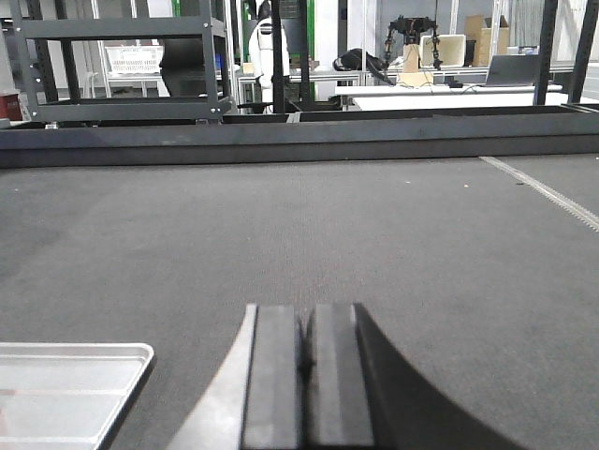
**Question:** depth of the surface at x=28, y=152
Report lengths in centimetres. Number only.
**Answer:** 96.7

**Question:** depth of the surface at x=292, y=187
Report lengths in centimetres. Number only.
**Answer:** 79.6

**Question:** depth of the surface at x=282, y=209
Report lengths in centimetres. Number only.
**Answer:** 69.3

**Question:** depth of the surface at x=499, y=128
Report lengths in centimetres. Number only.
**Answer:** 94.9

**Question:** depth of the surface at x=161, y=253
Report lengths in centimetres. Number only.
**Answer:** 55.9

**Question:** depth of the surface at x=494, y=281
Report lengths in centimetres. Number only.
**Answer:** 47.4

